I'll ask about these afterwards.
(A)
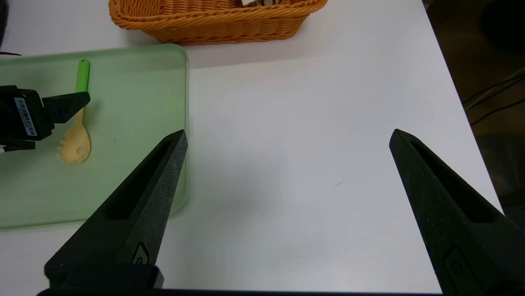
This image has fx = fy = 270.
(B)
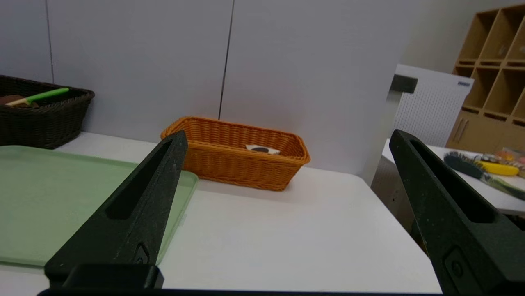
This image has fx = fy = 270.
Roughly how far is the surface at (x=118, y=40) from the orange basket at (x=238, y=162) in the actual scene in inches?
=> 15.9
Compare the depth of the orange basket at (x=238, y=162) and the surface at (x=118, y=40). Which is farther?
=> surface at (x=118, y=40)
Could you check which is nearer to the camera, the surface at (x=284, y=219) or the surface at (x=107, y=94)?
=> surface at (x=284, y=219)
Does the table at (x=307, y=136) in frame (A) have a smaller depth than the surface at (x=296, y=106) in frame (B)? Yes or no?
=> yes
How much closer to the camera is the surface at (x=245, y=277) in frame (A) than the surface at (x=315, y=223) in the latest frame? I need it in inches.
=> 6.0
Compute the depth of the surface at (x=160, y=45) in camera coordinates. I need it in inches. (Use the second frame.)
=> 23.9
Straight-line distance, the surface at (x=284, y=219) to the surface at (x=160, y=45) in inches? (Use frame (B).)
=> 18.7
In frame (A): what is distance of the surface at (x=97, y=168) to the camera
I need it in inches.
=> 14.4
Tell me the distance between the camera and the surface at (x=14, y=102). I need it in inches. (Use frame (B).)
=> 21.0
